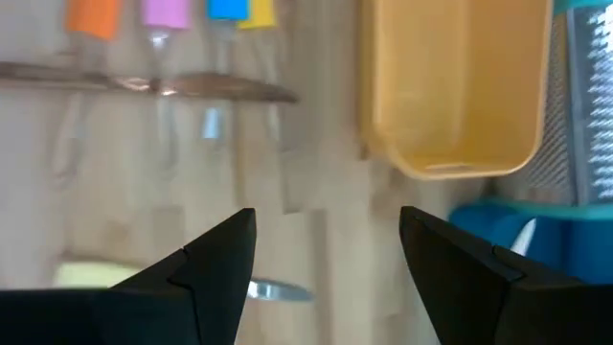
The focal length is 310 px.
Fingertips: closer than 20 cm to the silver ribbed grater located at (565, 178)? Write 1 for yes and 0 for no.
0
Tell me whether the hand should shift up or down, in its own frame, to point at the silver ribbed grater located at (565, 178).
down
